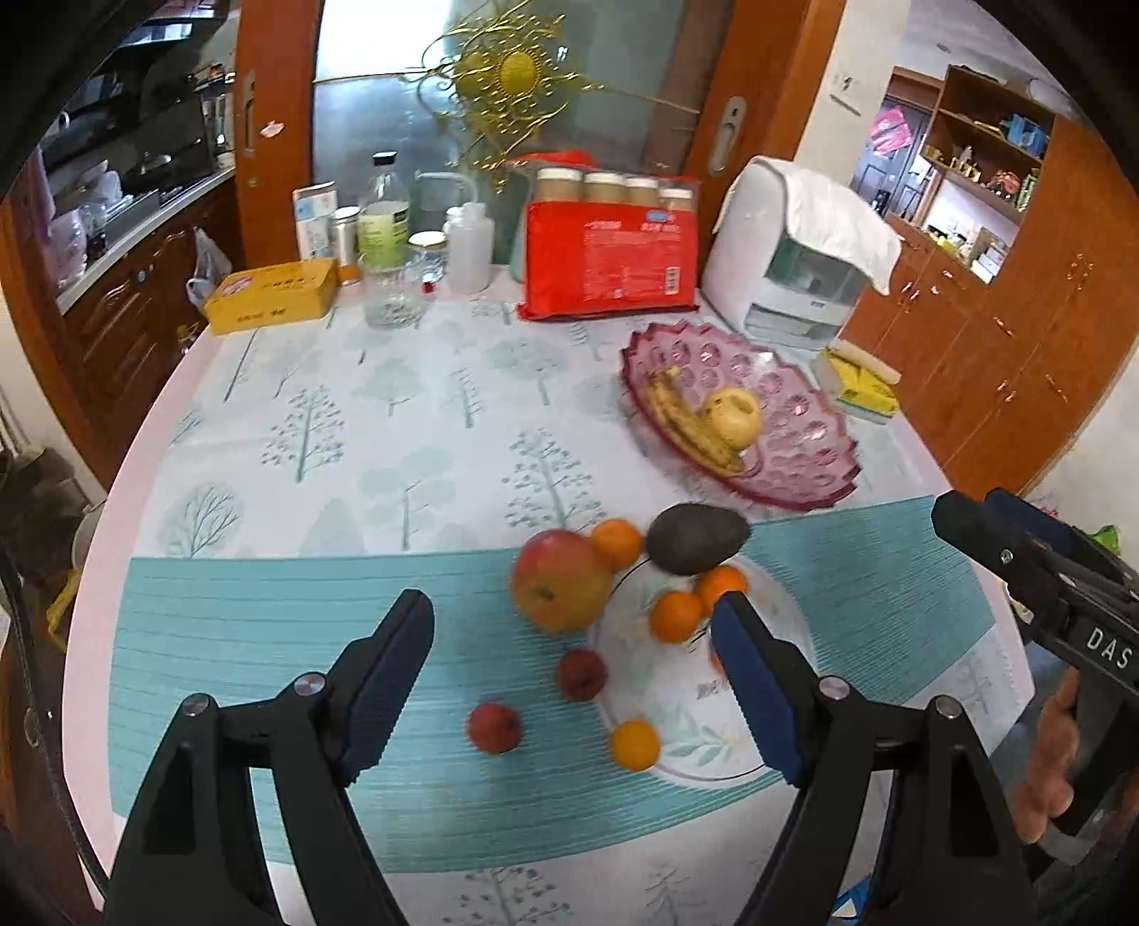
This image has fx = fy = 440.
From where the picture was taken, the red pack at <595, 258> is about 50 centimeters away.
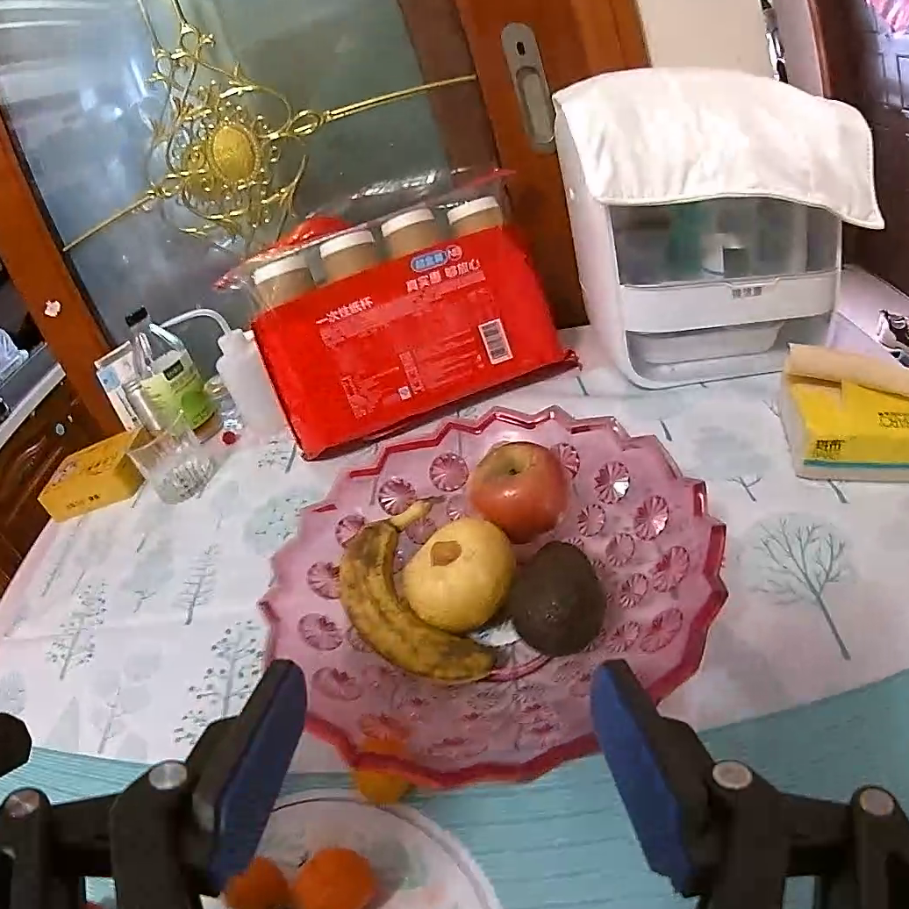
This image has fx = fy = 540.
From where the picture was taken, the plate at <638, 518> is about 33 centimeters away.
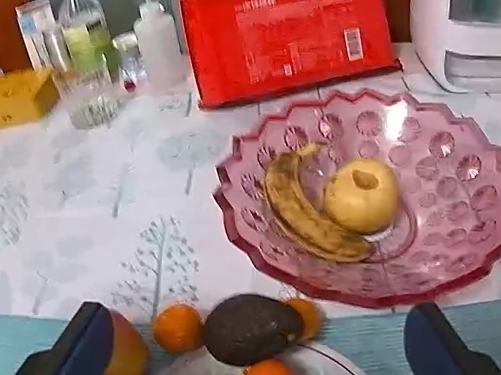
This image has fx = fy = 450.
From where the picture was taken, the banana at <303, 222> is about 38 centimeters away.
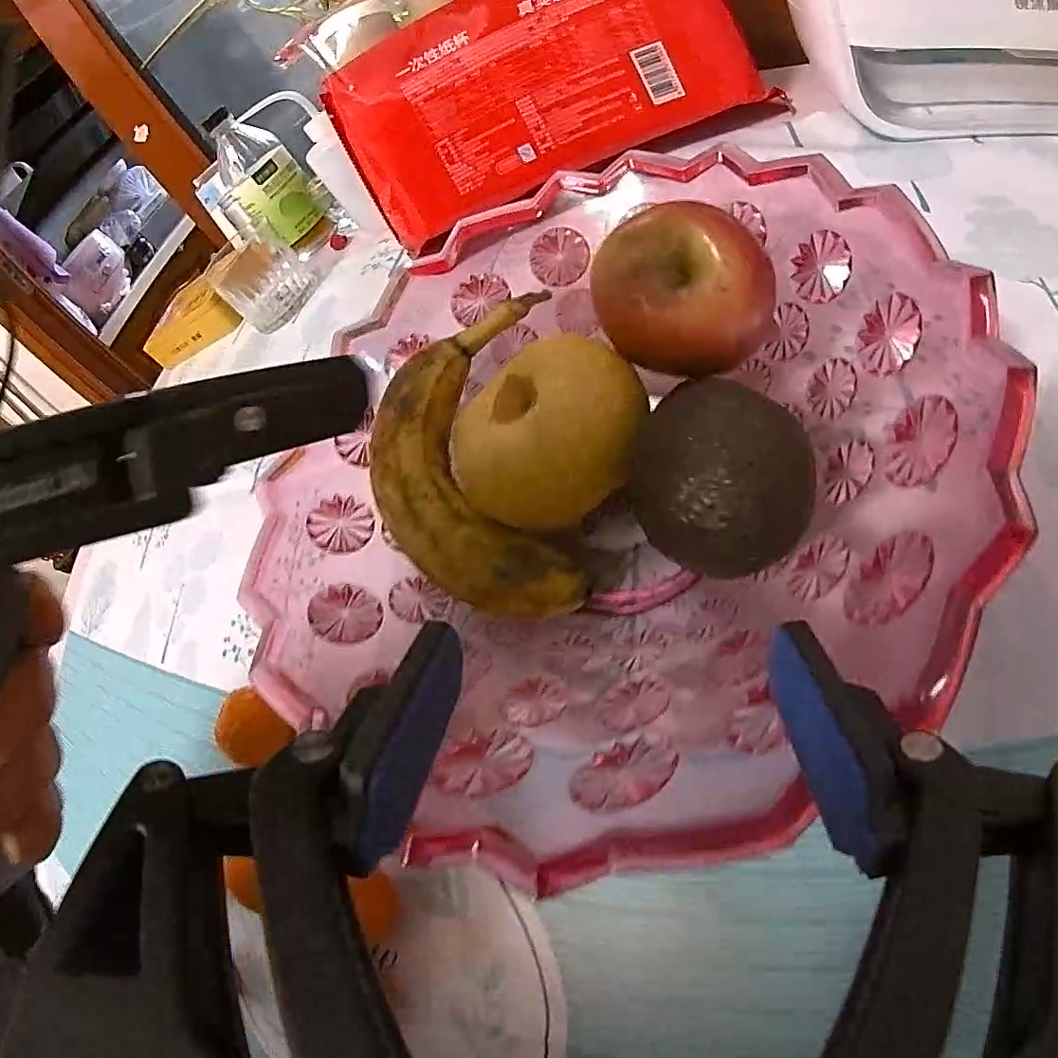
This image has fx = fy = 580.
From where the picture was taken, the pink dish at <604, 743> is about 15 centimeters away.
